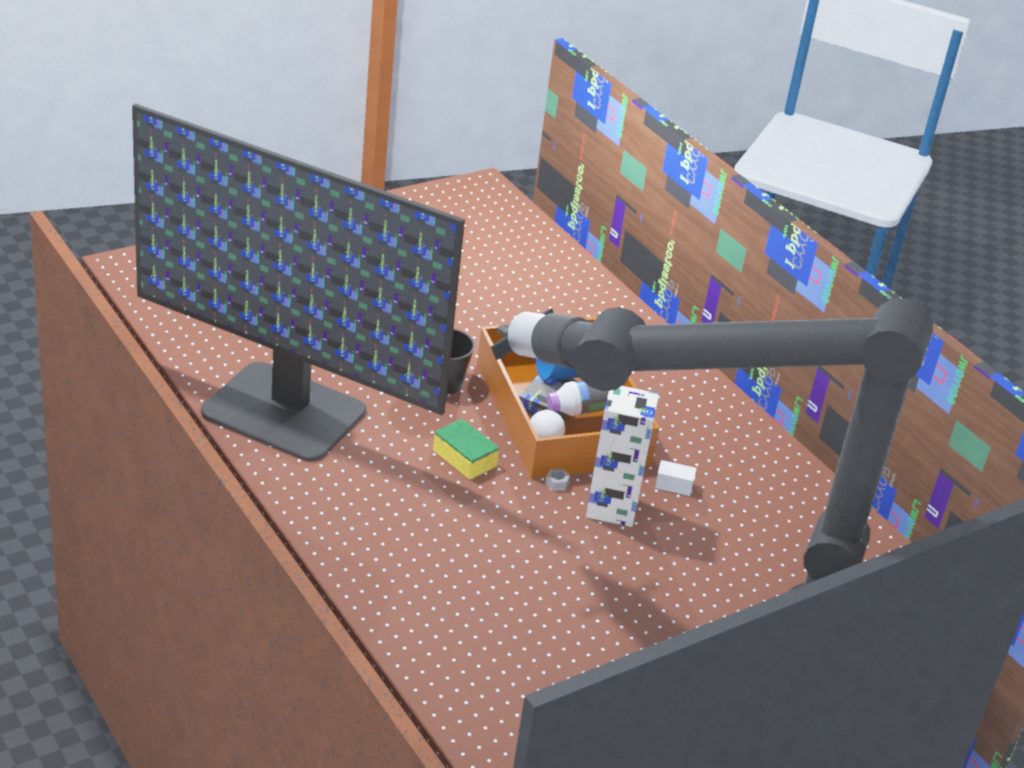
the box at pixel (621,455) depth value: 2.49 m
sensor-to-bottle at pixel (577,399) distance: 2.69 m
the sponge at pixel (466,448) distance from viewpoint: 2.61 m
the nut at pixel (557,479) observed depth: 2.64 m
